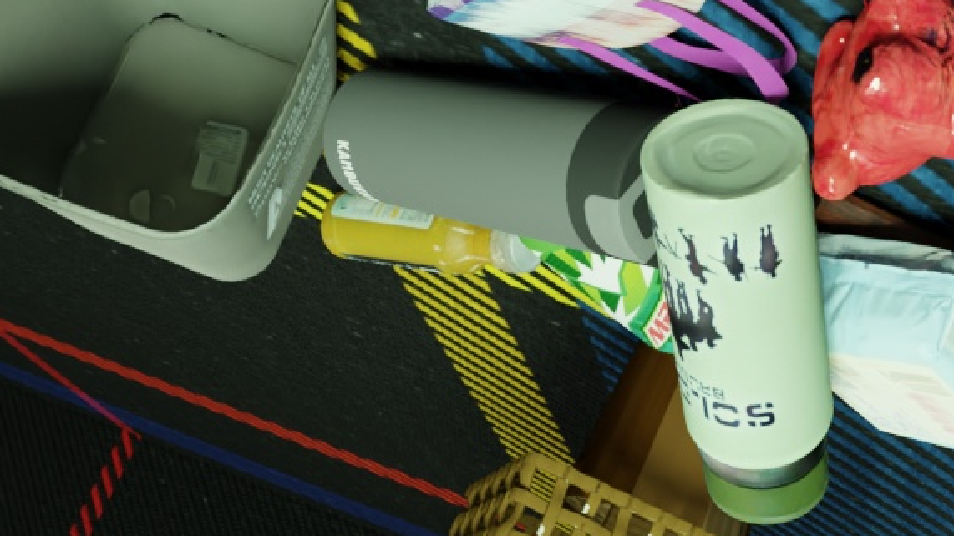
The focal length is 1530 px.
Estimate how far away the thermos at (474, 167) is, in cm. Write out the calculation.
Edge pixels: (321, 133), (644, 188)
Real size parallel to the image plane ~ 18.0 cm
Size in the image = sqrt((644 - 321)**2 + (188 - 133)**2) = 328 px
Depth = focal length * real size / size in the image = 1530 * 18.0 / 328 = 84.0 cm
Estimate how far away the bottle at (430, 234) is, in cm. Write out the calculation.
Edge pixels: (323, 215), (538, 267)
Real size parallel to the image plane ~ 15.9 cm
Size in the image = sqrt((538 - 323)**2 + (267 - 215)**2) = 221 px
Depth = focal length * real size / size in the image = 1530 * 15.9 / 221 = 110.1 cm
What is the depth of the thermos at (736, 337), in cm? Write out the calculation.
Edge pixels: (717, 99), (763, 524)
Real size parallel to the image plane ~ 21.1 cm
Size in the image = sqrt((763 - 717)**2 + (524 - 99)**2) = 427 px
Depth = focal length * real size / size in the image = 1530 * 21.1 / 427 = 75.6 cm
